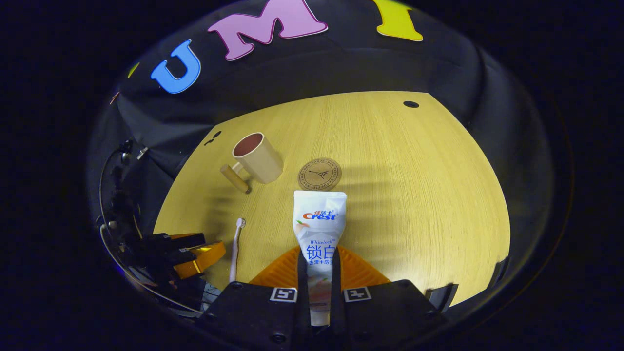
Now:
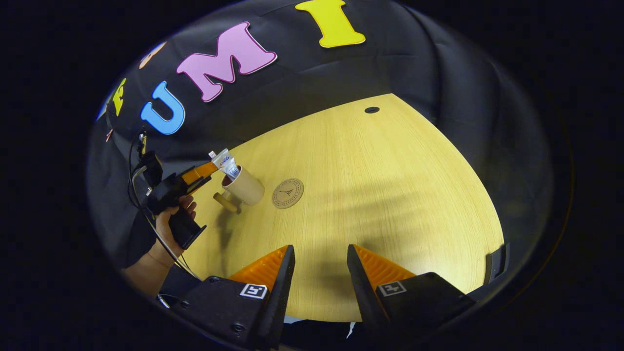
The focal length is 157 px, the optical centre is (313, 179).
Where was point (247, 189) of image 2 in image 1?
[264, 163]
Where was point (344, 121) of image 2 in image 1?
[383, 108]
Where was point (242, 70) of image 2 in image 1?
[283, 33]
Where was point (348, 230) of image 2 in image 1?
[397, 225]
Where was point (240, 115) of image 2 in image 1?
[264, 80]
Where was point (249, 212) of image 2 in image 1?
[264, 192]
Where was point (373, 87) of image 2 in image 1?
[413, 82]
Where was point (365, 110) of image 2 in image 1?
[404, 103]
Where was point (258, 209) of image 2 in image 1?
[277, 189]
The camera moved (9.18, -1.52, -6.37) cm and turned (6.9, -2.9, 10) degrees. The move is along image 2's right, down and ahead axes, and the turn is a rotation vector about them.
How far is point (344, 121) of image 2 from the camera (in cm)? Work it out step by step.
Same point in image 1: (383, 108)
Lens distortion: too large to triangulate
Depth ≈ 49.2 cm
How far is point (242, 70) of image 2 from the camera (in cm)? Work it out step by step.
Same point in image 1: (283, 33)
Lens distortion: too large to triangulate
Depth ≈ 39.4 cm
